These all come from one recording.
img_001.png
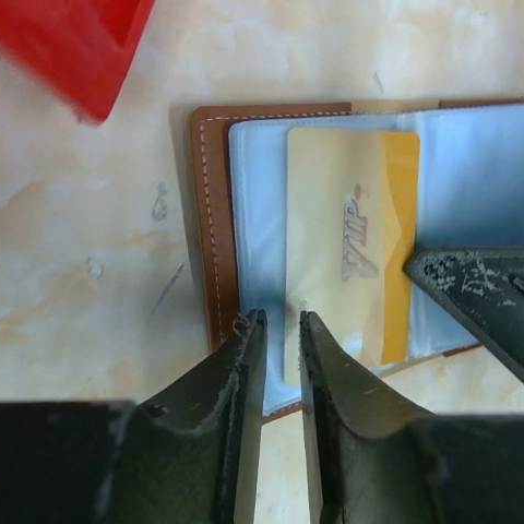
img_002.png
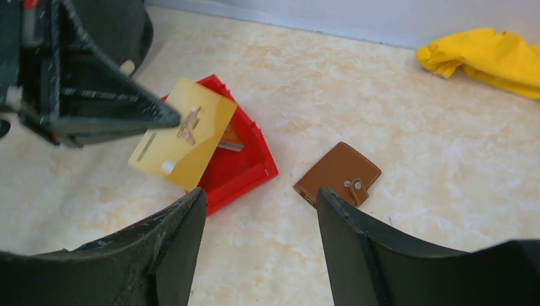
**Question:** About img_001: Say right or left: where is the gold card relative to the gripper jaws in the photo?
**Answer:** Right

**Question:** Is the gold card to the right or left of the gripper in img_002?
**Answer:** Left

